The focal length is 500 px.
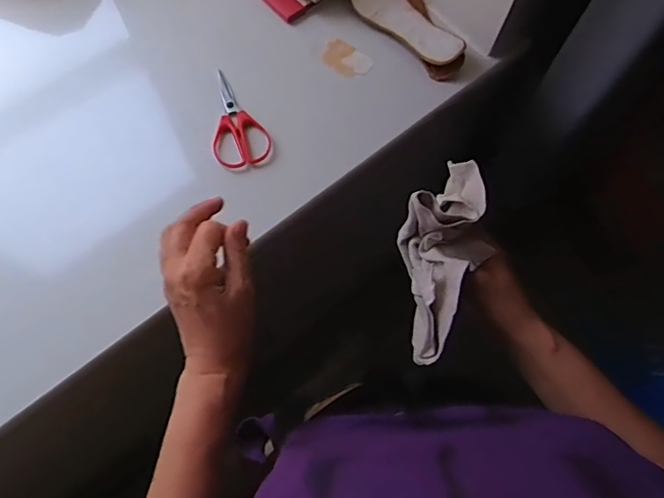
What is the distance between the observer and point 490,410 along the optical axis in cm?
37.5

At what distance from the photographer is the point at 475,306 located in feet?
1.601

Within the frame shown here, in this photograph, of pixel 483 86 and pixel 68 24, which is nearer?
pixel 483 86

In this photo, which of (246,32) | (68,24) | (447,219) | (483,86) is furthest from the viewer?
(246,32)

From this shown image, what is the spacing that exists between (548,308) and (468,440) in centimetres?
89.7

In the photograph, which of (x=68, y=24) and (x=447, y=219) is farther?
(x=68, y=24)

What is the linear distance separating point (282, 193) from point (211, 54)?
0.399m

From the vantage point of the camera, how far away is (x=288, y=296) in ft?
2.167

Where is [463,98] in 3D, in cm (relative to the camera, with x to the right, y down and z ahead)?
(22.3, -25.4, 85.3)

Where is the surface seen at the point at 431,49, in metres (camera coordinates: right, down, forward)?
(0.142, -0.284, 0.718)

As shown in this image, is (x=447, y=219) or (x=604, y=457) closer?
(x=604, y=457)

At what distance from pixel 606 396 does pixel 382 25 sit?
0.576m

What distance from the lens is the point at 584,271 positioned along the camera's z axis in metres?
1.019

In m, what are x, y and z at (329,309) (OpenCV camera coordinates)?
(-0.003, 0.081, 0.677)

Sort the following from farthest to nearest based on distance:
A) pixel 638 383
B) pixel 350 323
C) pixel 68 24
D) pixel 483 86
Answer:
pixel 638 383, pixel 68 24, pixel 483 86, pixel 350 323

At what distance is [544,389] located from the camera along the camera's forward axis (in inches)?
18.45

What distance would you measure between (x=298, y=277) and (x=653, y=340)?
2.517ft

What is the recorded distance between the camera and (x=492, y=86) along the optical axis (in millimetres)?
837

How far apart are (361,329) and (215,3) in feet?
2.978

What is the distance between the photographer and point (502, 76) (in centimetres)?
82.0

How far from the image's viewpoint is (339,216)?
709 millimetres

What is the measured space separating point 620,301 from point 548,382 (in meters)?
0.644

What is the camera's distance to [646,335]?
3.291 feet
